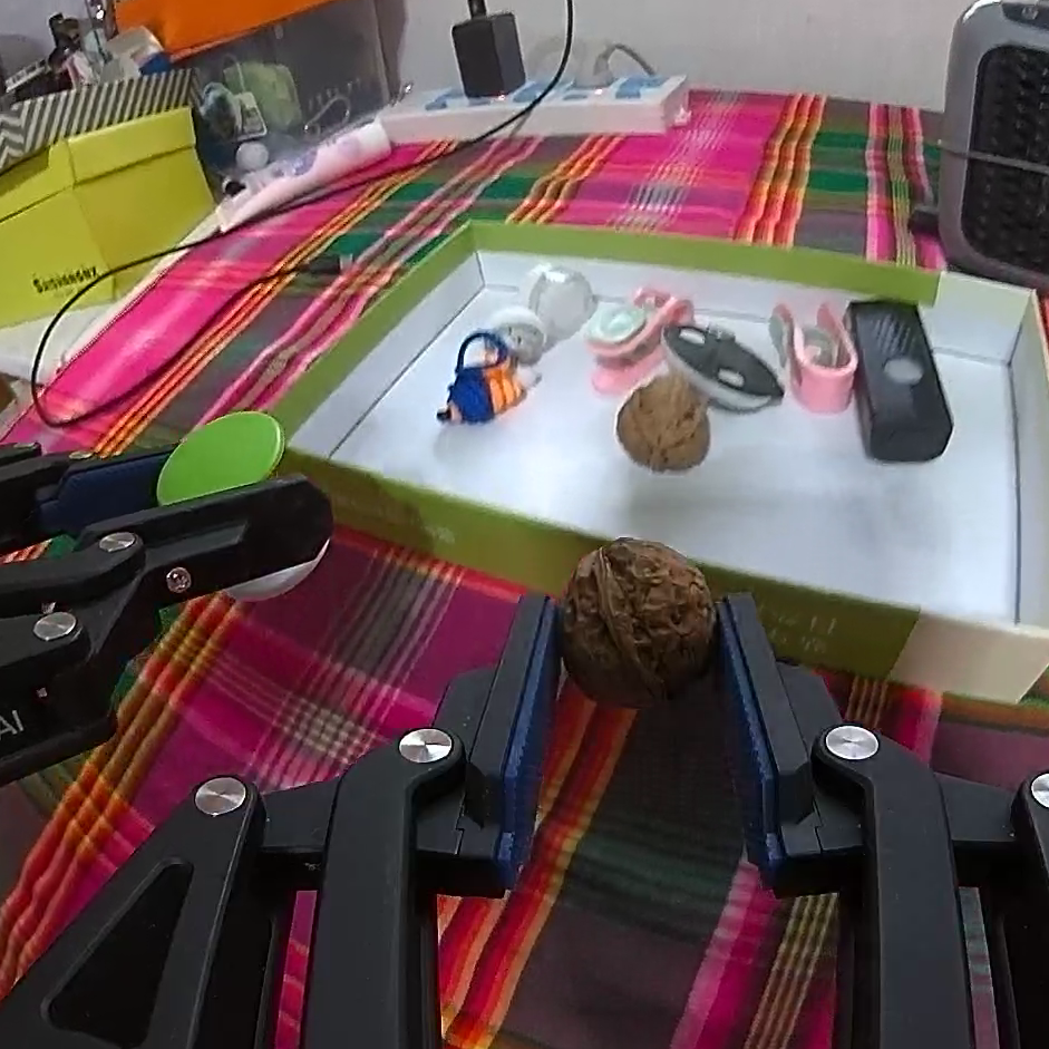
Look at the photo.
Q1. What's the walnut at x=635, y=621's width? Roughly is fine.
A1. 25mm.

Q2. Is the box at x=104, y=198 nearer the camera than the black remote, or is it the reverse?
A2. The black remote.

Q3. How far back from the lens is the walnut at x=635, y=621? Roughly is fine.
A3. 107mm.

